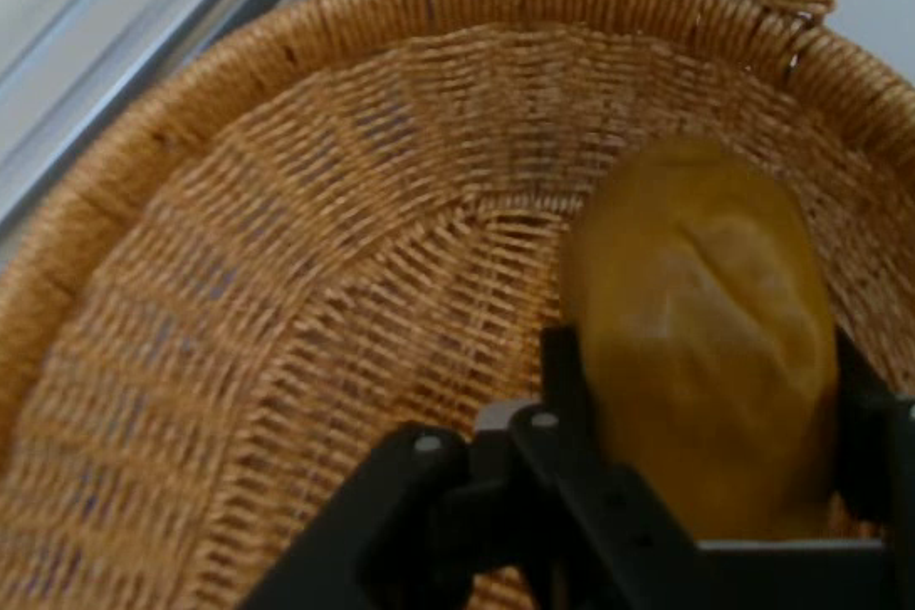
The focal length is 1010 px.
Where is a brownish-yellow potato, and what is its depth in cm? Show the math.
Pixel: (694, 291)
Edge pixels: (589, 380), (830, 313)
Size in pixels = sqrt((830 - 589)^2 + (380 - 313)^2) = 250 px
True size ≈ 3.9 cm
Depth = focal length * true size / size in pixels = 1010 * 3.9 / 250 = 15.8 cm
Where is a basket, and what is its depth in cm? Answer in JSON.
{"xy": [298, 257], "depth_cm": 29.8}
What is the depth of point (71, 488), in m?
0.266
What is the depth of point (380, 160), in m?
0.301
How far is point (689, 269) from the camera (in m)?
0.154
